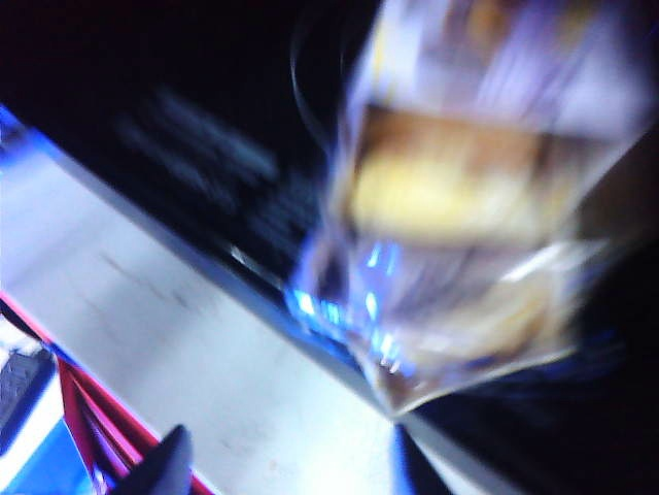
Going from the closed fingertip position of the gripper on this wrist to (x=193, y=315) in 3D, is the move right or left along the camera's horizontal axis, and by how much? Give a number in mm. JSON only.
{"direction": "left", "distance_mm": 52}

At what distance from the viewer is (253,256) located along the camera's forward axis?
165mm

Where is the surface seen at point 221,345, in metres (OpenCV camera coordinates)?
(-0.047, 0.041, 0.194)

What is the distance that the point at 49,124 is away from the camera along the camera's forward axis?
0.195m

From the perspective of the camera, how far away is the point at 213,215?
17.3 cm

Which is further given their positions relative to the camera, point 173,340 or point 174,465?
point 173,340

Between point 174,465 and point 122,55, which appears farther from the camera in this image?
point 122,55

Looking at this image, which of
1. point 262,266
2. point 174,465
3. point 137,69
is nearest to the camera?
point 174,465

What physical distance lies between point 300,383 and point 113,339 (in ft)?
0.280

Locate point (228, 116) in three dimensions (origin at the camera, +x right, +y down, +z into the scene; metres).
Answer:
(-0.045, -0.055, 0.197)

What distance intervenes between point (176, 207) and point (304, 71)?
86 millimetres

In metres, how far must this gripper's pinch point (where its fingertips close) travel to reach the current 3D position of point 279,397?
0.091

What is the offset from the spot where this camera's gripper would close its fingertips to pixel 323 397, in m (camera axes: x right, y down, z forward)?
(0.004, 0.021, 0.083)

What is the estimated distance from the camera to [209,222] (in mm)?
171

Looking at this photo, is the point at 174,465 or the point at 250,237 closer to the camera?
the point at 174,465

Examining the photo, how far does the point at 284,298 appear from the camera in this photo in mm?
157

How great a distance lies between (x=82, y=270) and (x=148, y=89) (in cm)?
8.8

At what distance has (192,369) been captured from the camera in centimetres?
19.3

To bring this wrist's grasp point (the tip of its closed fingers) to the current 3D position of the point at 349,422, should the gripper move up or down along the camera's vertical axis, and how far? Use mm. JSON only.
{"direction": "down", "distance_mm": 28}

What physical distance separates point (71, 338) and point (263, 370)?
0.290 ft

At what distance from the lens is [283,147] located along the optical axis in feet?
0.621

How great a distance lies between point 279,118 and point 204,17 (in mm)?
72

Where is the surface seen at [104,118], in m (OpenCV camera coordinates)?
(-0.096, -0.053, 0.197)

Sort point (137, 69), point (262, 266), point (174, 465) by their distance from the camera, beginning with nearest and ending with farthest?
point (174, 465) < point (262, 266) < point (137, 69)

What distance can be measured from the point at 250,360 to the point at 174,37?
0.150 meters

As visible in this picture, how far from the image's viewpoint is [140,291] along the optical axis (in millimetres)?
209

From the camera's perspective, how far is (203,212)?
17.3cm
